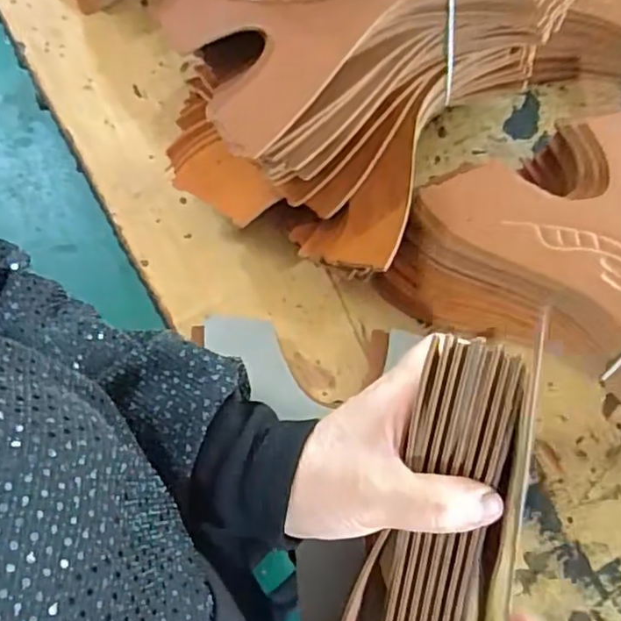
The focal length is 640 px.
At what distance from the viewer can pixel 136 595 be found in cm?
20.5

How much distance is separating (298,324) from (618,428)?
0.691ft

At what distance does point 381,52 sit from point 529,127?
148 millimetres

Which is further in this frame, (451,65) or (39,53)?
(39,53)

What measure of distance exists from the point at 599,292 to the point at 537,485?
0.12 metres

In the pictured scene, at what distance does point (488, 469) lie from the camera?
0.26 m

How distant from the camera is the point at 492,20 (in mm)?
400

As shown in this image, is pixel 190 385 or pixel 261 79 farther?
pixel 261 79

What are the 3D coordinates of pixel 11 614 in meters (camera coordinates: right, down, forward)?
(-0.083, 0.084, 0.163)

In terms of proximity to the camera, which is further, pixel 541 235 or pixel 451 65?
pixel 451 65

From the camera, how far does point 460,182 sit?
399 millimetres

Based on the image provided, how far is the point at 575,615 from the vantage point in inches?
13.95

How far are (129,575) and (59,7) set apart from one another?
0.44 m

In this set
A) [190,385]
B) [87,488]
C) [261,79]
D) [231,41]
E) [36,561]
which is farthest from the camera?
[231,41]

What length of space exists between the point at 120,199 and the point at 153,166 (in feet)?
0.11

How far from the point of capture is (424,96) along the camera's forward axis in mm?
433

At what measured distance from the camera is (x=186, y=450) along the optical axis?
0.28m

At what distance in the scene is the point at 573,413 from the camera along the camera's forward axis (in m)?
0.40

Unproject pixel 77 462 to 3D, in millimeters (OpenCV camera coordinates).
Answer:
(-76, 50, 199)

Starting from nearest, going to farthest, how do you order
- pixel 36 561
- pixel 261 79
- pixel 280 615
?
pixel 36 561 → pixel 261 79 → pixel 280 615

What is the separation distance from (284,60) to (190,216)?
0.395 feet

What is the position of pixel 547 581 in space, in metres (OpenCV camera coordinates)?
(0.141, 0.161, 0.361)

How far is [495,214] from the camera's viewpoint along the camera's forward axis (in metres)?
0.39
